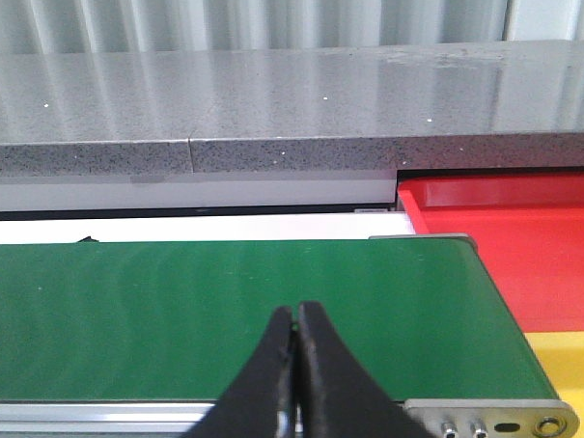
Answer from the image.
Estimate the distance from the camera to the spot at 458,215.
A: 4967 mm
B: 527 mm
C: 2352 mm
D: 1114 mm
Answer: B: 527 mm
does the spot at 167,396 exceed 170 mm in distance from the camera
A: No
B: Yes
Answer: B: Yes
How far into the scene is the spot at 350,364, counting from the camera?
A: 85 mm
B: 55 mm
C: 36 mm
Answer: A: 85 mm
